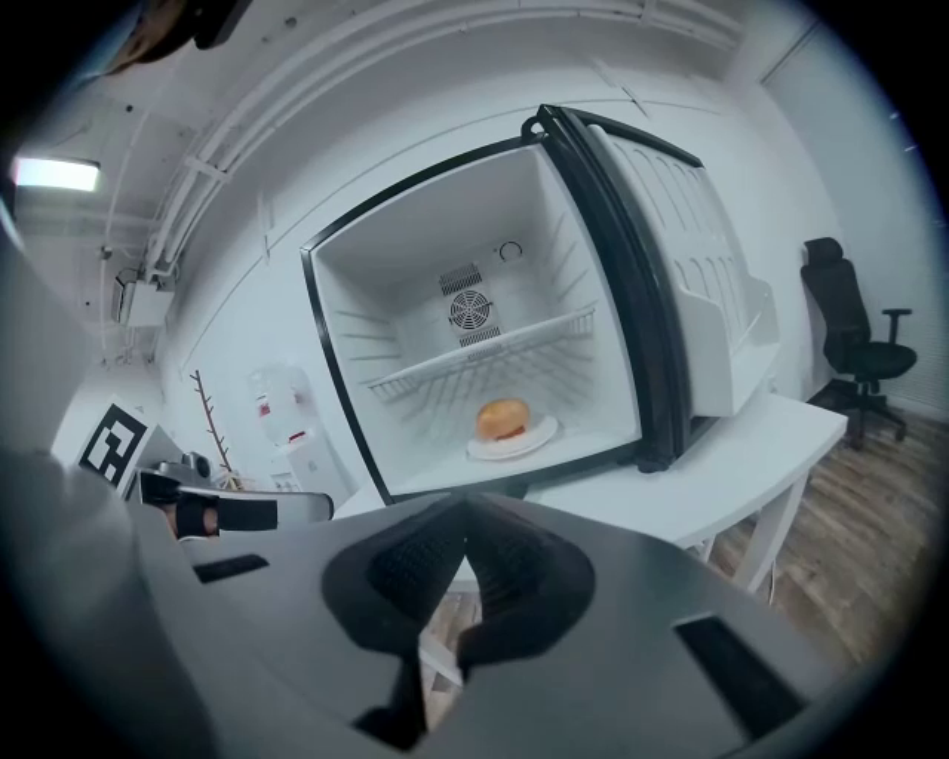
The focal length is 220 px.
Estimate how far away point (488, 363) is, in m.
0.482
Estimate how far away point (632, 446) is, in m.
0.252
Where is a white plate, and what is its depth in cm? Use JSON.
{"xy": [541, 438], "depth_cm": 32.8}
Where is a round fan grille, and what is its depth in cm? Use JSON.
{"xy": [469, 312], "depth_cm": 45.9}
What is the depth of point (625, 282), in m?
0.201
